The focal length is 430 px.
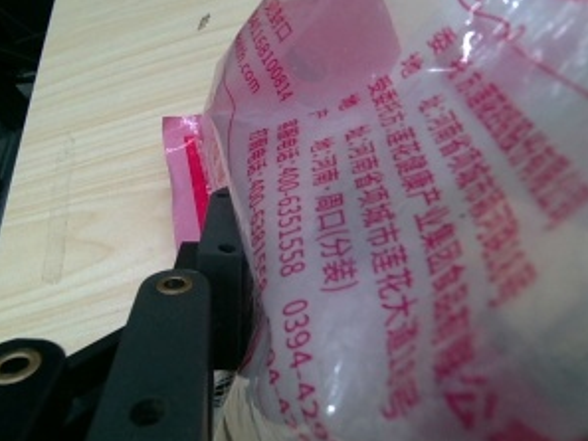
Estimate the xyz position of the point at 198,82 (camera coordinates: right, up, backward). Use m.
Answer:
(-0.049, 0.072, -0.220)

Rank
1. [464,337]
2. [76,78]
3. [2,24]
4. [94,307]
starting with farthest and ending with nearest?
[2,24], [76,78], [94,307], [464,337]

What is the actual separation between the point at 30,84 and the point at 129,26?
127.7 cm

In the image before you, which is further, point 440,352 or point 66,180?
point 66,180

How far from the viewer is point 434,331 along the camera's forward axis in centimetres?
6.0

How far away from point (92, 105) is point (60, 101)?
0.080 feet

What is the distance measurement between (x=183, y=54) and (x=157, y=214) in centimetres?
10.8

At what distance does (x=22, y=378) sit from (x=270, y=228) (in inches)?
1.81

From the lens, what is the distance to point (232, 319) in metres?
0.082

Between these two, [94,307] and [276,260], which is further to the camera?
[94,307]

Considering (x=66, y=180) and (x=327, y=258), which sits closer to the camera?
(x=327, y=258)

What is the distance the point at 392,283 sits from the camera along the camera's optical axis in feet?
0.214

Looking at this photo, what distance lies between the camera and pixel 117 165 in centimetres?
19.7

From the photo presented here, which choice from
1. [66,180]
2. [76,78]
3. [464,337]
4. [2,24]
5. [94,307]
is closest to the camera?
[464,337]

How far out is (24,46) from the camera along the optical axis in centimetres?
116.5

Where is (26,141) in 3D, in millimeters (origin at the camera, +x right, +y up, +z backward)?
(-145, 43, -220)

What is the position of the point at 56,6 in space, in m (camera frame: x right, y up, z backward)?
(-0.172, 0.155, -0.297)

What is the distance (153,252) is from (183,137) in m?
0.047

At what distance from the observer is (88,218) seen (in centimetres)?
18.3

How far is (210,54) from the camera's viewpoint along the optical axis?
231mm

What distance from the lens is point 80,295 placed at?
0.530 ft

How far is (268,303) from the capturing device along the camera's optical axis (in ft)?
0.239
